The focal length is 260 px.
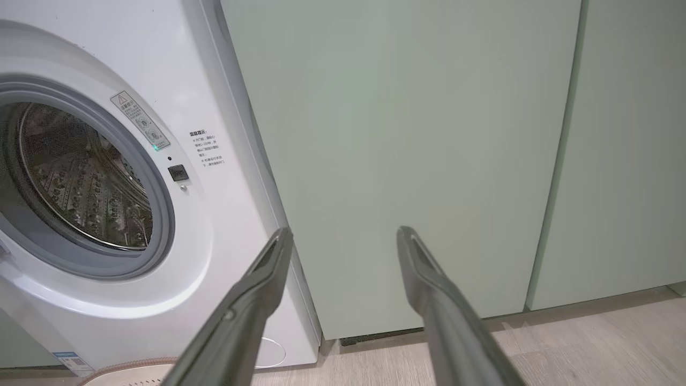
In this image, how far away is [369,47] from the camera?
311 millimetres

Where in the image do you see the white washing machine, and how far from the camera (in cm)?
(225, 225), 40.2 cm

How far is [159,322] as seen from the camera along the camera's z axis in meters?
0.505

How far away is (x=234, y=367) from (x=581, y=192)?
545mm

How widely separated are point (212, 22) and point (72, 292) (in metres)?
0.572

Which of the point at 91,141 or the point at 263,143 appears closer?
the point at 263,143

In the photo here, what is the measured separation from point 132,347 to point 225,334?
0.690m

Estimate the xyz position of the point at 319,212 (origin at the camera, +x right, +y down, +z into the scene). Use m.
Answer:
(-0.039, -0.004, 0.412)

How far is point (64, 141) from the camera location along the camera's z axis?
1.564 feet

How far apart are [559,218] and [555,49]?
10.39 inches

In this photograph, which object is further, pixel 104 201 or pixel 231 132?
pixel 104 201

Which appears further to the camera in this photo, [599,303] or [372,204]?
[599,303]

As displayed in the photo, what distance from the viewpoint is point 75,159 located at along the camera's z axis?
0.492m

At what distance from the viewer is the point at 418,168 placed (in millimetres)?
385

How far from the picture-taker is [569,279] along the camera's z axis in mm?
501

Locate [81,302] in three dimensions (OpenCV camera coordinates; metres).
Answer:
(-0.523, 0.174, 0.502)

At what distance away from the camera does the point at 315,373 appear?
0.595 metres

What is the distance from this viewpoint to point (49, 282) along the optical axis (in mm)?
482
